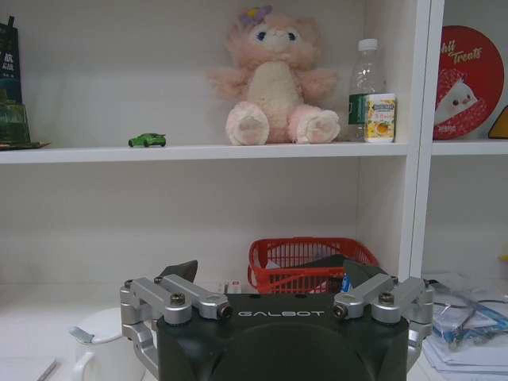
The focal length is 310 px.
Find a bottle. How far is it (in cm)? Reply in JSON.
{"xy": [367, 81], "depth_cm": 54.7}
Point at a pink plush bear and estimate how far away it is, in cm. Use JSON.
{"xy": [274, 48], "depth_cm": 57.0}
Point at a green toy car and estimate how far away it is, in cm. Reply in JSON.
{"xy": [145, 139], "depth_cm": 54.6}
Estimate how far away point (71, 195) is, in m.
0.747
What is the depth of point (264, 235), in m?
0.757
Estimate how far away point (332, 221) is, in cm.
74.8
